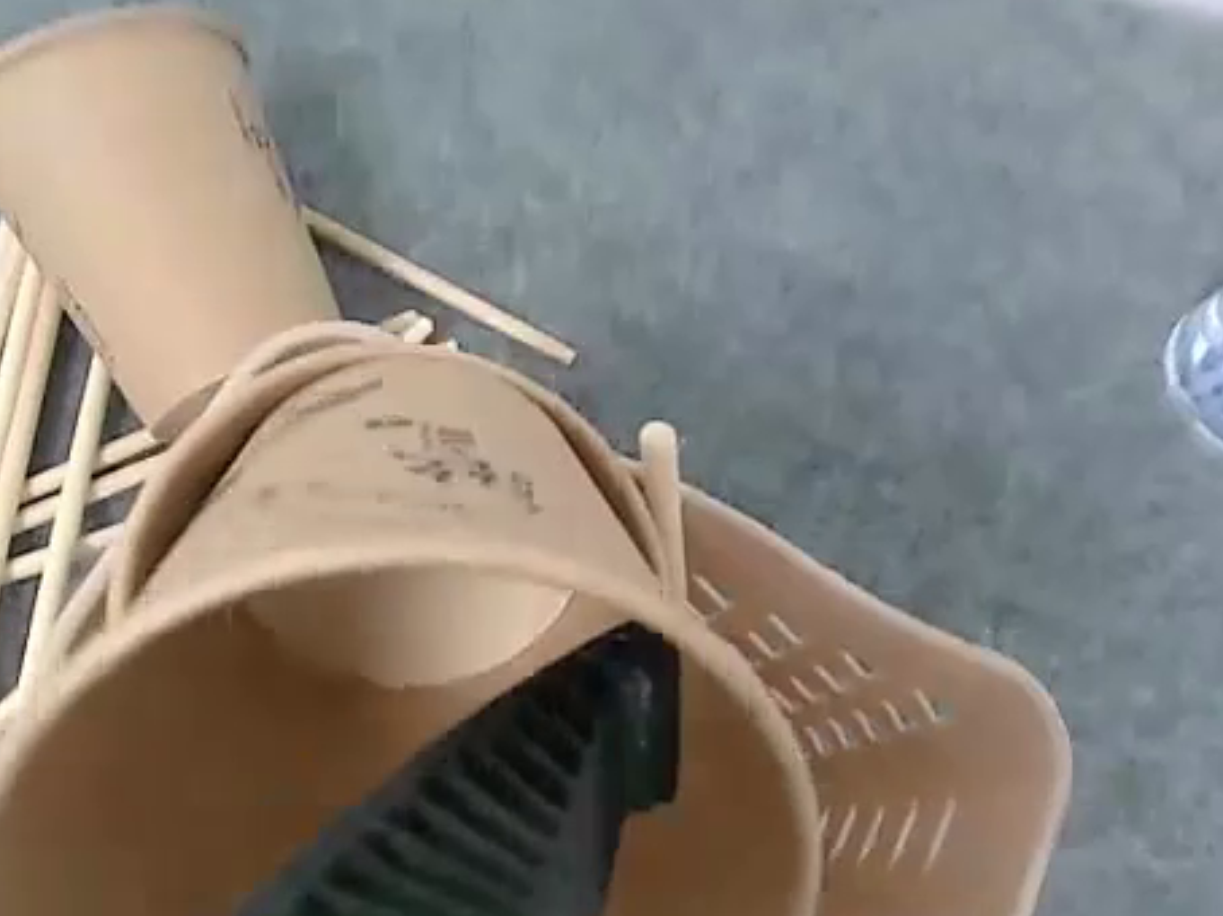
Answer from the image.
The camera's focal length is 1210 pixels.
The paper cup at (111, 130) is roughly 3.6 in across.
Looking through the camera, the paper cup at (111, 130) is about 11.8 in away.
